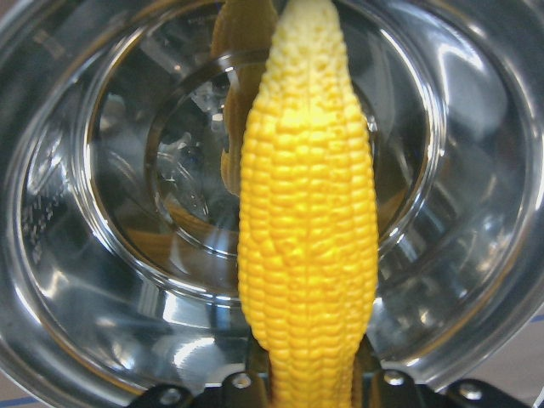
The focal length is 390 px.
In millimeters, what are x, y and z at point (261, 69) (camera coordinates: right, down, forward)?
(-6, -59, 172)

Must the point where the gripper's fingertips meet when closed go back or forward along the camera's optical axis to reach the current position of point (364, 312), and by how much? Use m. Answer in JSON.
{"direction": "back", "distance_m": 0.037}

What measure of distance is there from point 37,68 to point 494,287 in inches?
8.37

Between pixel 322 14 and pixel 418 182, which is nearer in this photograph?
pixel 322 14

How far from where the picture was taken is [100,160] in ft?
0.627

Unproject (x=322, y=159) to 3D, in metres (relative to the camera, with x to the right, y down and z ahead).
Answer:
(0.013, -0.012, 0.106)

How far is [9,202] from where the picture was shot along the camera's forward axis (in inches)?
5.29

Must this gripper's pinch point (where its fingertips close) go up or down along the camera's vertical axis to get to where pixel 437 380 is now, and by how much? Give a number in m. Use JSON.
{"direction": "down", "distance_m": 0.033}

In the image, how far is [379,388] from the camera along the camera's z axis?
10.8 cm

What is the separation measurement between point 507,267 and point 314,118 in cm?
14.5

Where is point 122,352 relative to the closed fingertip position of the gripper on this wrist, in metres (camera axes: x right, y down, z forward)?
(-0.087, 0.015, 0.032)

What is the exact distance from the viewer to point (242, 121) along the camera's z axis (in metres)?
0.184

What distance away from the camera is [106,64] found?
0.162 m

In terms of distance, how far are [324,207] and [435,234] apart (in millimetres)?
139

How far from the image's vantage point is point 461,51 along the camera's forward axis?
6.25 inches

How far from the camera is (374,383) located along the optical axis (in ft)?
0.368

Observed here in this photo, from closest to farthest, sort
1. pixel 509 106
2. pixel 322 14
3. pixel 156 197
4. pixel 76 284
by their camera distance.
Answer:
pixel 322 14, pixel 509 106, pixel 76 284, pixel 156 197

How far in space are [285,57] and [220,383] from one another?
0.304ft

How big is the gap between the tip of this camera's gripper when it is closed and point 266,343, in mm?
37

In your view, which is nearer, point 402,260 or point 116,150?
point 116,150

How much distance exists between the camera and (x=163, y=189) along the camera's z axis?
8.56 inches

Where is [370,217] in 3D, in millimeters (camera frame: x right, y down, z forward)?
(28, 4, 115)

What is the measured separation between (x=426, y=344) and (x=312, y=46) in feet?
0.568

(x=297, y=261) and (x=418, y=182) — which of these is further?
(x=418, y=182)

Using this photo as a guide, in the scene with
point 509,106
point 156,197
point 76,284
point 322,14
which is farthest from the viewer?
point 156,197

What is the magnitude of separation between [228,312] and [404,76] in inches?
6.42

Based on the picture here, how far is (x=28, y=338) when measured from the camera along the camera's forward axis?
0.155 meters
